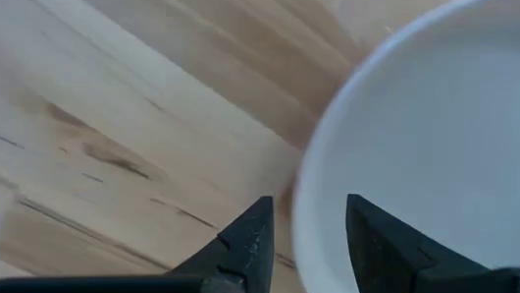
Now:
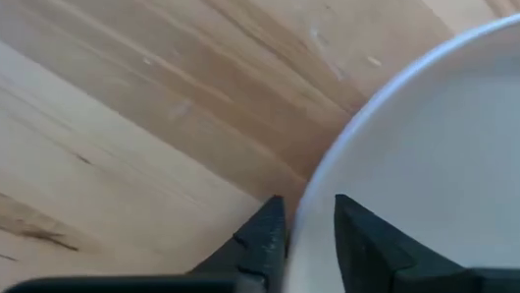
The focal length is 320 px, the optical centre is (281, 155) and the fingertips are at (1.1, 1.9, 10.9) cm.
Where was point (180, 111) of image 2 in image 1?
[224, 65]
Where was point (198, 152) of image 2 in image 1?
[238, 99]
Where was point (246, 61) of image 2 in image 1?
[278, 25]
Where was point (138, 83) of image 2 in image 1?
[194, 42]
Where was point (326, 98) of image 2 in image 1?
[339, 54]
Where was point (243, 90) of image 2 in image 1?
[274, 48]
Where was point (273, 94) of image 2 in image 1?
[297, 51]
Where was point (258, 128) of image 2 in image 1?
[284, 78]
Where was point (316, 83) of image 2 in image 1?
[332, 42]
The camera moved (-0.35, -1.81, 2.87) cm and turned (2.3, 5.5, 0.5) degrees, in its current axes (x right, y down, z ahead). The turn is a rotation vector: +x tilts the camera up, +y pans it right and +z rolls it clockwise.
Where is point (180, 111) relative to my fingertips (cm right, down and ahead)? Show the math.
Match in image 1: (224, 65)
Lens distortion: small
With the camera's turn undone = (224, 65) rotated by (-2.3, -5.5, -0.5) degrees = (192, 78)
Disparity in y = 78 - 111 = -33 px
Pixels from centre = 78 - 155 = -77 px
Depth = (focal length * move down - pixels from centre * move ahead) / disparity = (320 * (-1.81) - (-77) * 2.87) / (-33) = (-579.2 - (-220.99)) / (-33) = -358.21 / (-33) = 10.9 cm
Right of the camera = (x - centre x) * depth / focal length = (180 - 281) * 10.9 / 320 = -3.4 cm
Down from the camera = (y - centre y) * depth / focal length = (111 - 155) * 10.9 / 320 = -1.5 cm
From the fingertips = (right, down, depth) - fingertips = (-3.4, -1.5, 10.9) - (1.1, 1.9, 10.9) = (-4.5, -3.4, 0.0) cm
Is that point where the fingertips would close? no
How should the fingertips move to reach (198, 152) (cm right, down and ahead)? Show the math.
Match in image 1: (238, 99)
Lens distortion: small
With the camera's turn undone = (238, 99) rotated by (-2.3, -5.5, -0.5) degrees = (206, 112)
Disparity in y = 112 - 152 = -40 px
Pixels from centre = 112 - 155 = -43 px
Depth = (focal length * move down - pixels from centre * move ahead) / disparity = (320 * (-1.81) - (-43) * 2.87) / (-40) = (-579.2 - (-123.41)) / (-40) = -455.79 / (-40) = 11.4 cm
Right of the camera = (x - centre x) * depth / focal length = (198 - 281) * 11.4 / 320 = -3.0 cm
Down from the camera = (y - centre y) * depth / focal length = (152 - 155) * 11.4 / 320 = -0.1 cm
From the fingertips = (right, down, depth) - fingertips = (-3.0, -0.1, 11.4) - (1.1, 1.9, 10.9) = (-4.1, -2.0, 0.5) cm
Is that point where the fingertips would close? maybe
